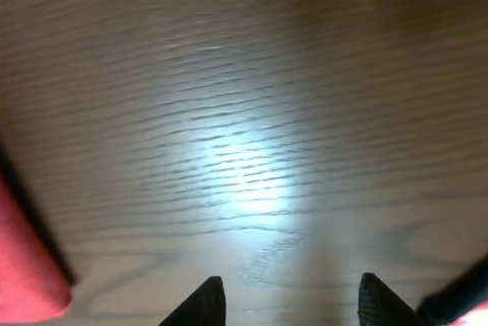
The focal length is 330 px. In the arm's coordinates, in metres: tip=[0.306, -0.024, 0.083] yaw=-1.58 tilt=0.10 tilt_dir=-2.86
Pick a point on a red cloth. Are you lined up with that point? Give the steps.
Red cloth: at (20, 288)
Where the gripper would land: (286, 156)
Error right in the picture: about -0.168 m
Error up in the picture: about -0.084 m
Picture right, in the arm's axes = (cos(yaw), sin(yaw)) = (cos(-1.58), sin(-1.58)) = (-0.009, -1.000)
Picture up, in the arm's axes = (-sin(yaw), cos(yaw)) = (1.000, -0.009)
Move = error right * picture right + error up * picture up = -0.168 * (-0.009, -1.000) + (-0.084) * (1.000, -0.009) = (-0.082, 0.169) m
Target = tip + move = (0.306, -0.024) + (-0.082, 0.169) = (0.224, 0.145) m
Length of the move = sqrt((-0.082)^2 + 0.169^2) = 0.188 m
Lined up (within 0.02 m)? 0.188 >= 0.02, so no
